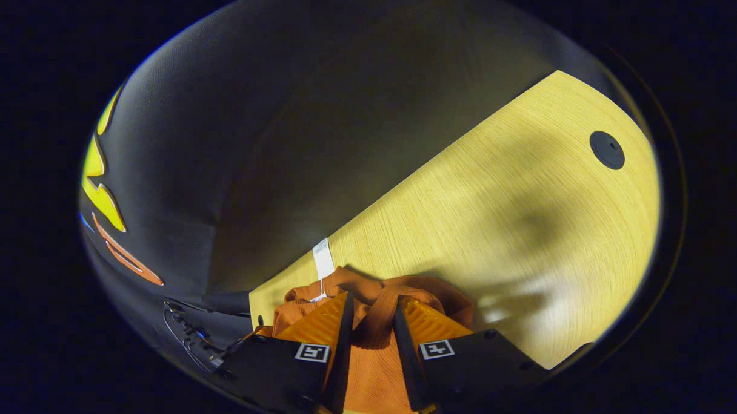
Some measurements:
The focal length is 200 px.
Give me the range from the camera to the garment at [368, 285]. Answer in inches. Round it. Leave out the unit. 9
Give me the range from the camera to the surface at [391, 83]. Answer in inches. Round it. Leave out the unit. 5
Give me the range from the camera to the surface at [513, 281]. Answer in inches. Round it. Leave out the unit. 5
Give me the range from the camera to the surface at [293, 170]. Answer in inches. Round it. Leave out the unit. 7
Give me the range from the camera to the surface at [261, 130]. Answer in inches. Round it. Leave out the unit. 5
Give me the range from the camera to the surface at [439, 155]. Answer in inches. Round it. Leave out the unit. 10
